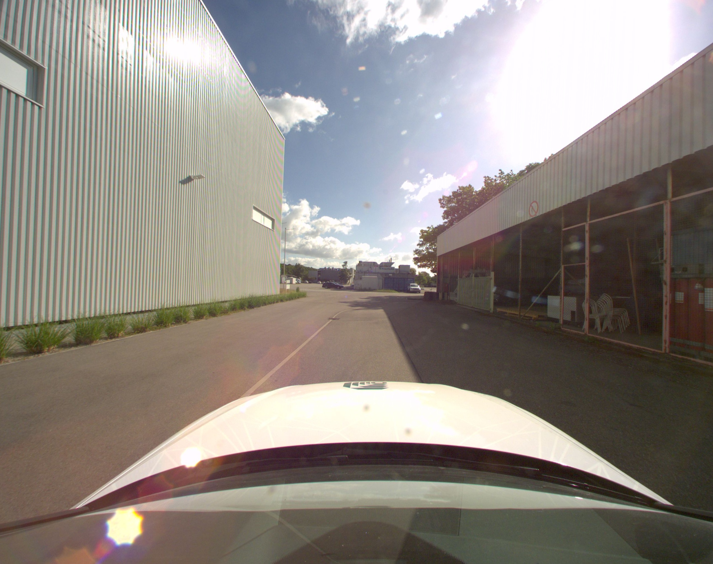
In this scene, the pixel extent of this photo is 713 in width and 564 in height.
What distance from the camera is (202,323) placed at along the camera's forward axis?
354 inches

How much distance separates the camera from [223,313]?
432 inches

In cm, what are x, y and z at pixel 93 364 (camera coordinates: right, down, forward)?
(-470, 146, 469)

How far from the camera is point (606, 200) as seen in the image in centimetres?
1183

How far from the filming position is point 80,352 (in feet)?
17.6

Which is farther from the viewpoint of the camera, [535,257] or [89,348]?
[535,257]

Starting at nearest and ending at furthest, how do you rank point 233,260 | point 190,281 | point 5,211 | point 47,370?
point 47,370
point 5,211
point 190,281
point 233,260

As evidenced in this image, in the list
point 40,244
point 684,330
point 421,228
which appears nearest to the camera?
point 684,330

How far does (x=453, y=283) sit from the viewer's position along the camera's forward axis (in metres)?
23.9

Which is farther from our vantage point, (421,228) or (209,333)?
(421,228)

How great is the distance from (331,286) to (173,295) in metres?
49.6

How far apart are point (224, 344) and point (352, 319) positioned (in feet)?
19.8

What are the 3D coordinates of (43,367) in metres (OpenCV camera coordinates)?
(-5.27, 1.42, 4.42)

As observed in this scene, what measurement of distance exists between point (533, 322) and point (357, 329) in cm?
654

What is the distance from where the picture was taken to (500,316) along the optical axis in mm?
11482

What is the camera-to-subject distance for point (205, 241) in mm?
13557

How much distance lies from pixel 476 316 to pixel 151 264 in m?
13.6

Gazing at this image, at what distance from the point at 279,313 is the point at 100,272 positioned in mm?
6446

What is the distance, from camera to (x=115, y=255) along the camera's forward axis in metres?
8.78

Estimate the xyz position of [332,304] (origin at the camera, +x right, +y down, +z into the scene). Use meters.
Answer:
(-2.01, 1.64, 18.37)

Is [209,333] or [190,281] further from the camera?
[190,281]

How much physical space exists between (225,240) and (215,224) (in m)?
1.25

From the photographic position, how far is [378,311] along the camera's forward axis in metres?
14.6
